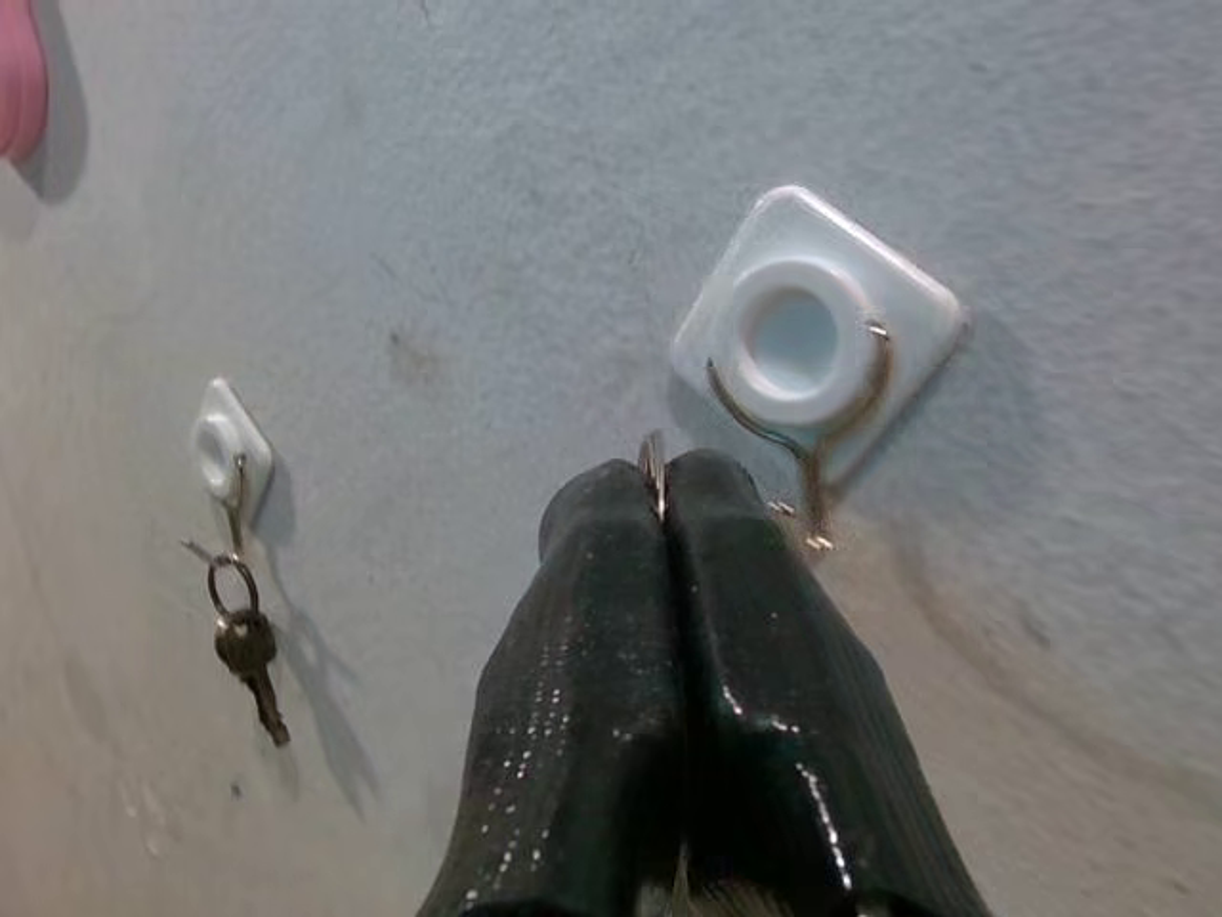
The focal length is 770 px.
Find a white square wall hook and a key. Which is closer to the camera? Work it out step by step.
White square wall hook: pixel (791, 306), depth ≈ 13.3 cm
Key: pixel (243, 639), depth ≈ 27.8 cm
Depths: 13.3 < 27.8
Closer: white square wall hook
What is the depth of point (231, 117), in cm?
23.5
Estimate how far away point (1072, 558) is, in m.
0.118
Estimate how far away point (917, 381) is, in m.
0.126
